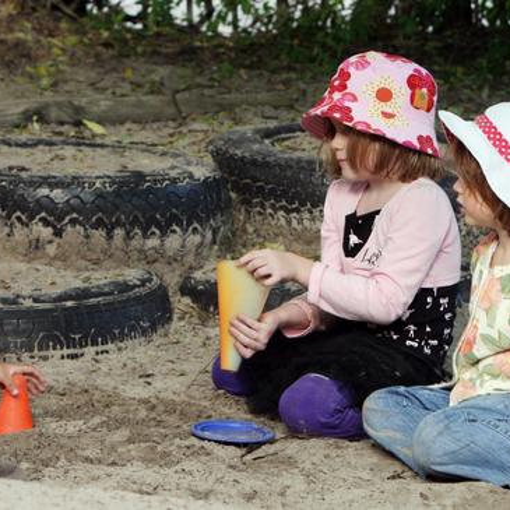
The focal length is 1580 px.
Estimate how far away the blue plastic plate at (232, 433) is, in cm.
394.3
